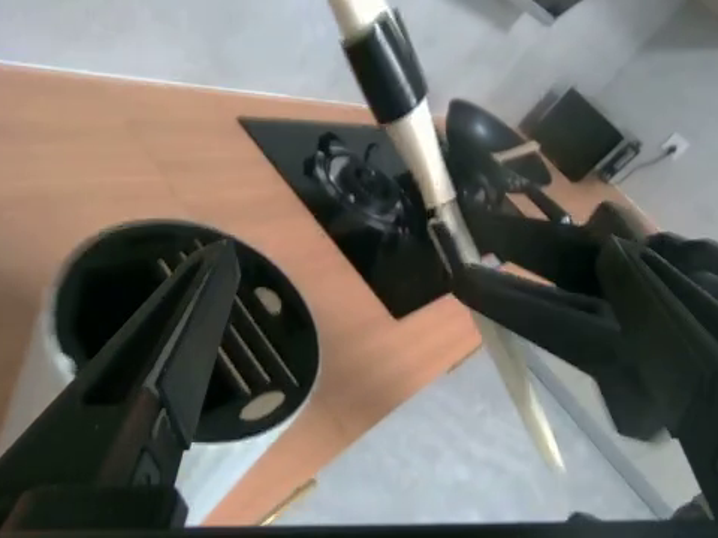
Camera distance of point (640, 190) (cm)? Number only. 200.9
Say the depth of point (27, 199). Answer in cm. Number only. 47.8
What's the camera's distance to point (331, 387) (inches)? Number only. 21.6
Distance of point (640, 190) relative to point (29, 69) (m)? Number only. 2.137
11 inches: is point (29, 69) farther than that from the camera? Yes.
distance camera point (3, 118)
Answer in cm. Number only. 52.3
